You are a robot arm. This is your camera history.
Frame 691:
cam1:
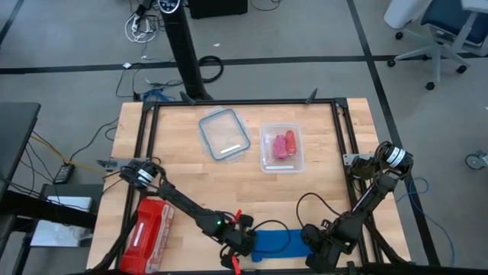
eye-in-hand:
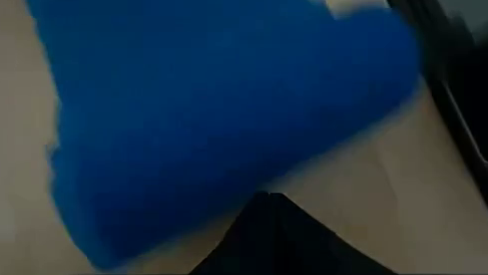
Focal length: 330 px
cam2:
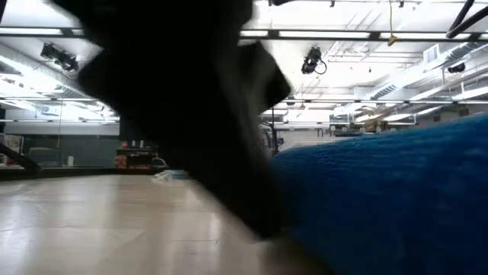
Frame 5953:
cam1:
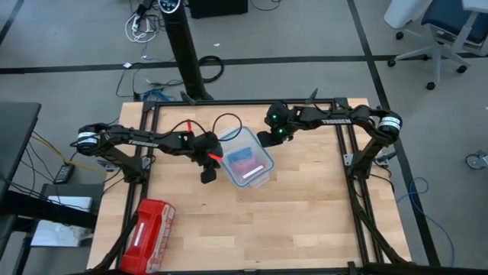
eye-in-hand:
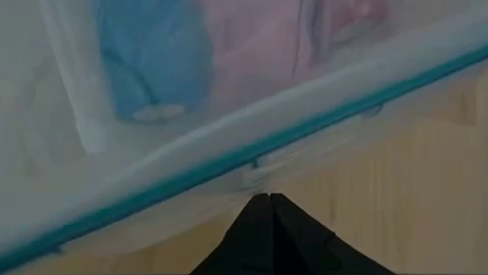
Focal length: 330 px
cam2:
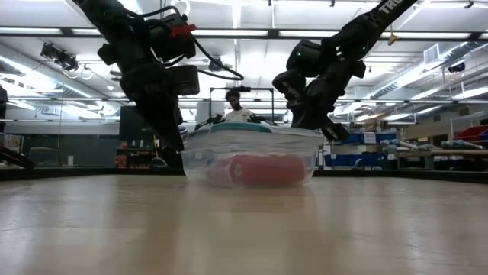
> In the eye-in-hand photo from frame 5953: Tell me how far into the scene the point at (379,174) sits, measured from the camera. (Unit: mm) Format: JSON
{"value_mm": 176}
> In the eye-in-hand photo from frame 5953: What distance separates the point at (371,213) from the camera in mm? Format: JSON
{"value_mm": 171}
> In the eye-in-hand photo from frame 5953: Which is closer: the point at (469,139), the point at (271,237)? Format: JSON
{"value": "point at (271,237)"}
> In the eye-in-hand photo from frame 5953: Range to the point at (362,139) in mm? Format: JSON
{"value_mm": 178}
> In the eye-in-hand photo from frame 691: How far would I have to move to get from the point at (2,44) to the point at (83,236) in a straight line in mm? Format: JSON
{"value_mm": 82}
